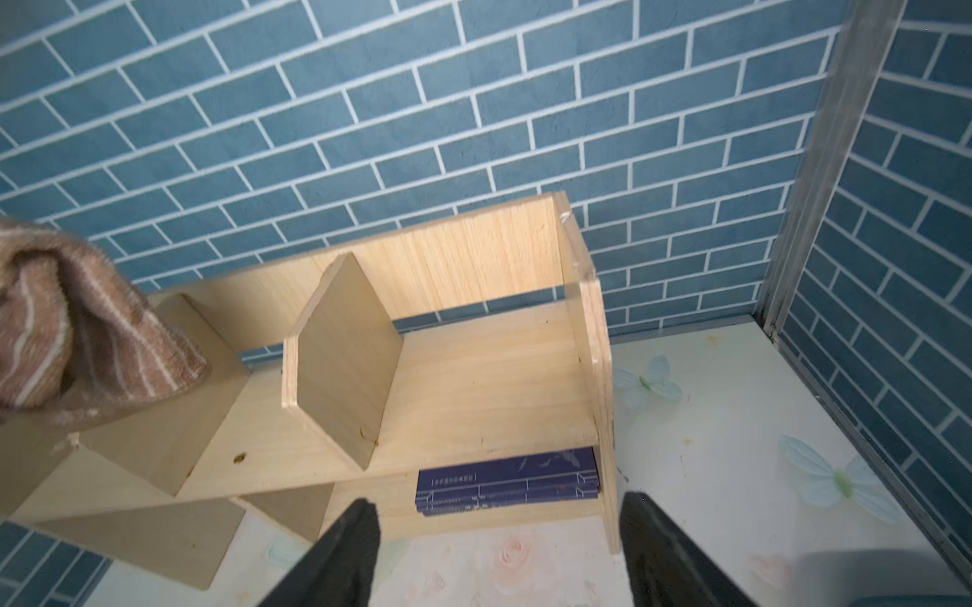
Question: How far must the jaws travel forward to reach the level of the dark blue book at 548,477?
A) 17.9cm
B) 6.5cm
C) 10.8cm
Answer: A

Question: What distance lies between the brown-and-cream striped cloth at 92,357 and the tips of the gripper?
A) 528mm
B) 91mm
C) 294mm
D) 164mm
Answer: C

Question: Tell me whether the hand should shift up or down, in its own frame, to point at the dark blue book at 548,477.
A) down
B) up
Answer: A

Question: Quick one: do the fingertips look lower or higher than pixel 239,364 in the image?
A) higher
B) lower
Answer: B

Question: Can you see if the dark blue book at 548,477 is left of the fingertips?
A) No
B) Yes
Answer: A

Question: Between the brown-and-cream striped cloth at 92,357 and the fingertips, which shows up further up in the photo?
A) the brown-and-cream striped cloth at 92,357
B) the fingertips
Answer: A

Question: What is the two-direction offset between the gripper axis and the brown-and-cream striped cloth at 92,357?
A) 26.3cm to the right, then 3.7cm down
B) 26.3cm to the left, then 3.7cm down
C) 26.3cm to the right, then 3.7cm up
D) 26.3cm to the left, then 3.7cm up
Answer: B

